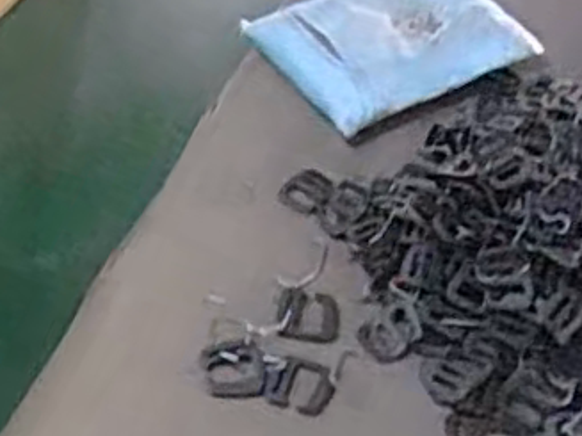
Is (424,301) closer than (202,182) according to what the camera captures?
Yes

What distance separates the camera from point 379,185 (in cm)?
61.2

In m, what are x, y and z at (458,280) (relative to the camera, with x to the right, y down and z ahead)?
(0.087, 0.032, 0.552)

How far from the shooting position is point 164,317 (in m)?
0.54

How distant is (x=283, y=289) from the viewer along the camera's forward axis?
568 millimetres

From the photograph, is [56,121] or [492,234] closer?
[492,234]

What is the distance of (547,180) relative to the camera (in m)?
0.57

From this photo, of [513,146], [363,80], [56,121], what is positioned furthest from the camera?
[56,121]

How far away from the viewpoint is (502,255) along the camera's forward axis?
0.55 meters

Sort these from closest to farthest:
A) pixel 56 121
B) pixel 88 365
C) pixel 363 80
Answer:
pixel 88 365, pixel 363 80, pixel 56 121

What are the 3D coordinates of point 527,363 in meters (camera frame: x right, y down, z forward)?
(0.116, 0.071, 0.524)

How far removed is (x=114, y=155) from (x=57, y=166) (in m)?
0.09

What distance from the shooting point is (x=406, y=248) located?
1.886ft

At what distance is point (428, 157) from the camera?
0.62 m

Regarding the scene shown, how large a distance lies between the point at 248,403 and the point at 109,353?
0.241 feet

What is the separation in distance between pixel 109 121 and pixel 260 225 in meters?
1.17

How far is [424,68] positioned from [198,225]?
7.29 inches

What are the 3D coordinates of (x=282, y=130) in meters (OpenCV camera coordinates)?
(-0.005, -0.054, 0.649)

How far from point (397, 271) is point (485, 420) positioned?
93 mm

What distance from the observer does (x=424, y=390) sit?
1.727 ft

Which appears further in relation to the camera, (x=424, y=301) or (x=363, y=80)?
(x=363, y=80)

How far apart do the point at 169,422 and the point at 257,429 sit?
0.137 feet

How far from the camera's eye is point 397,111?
25.74 inches
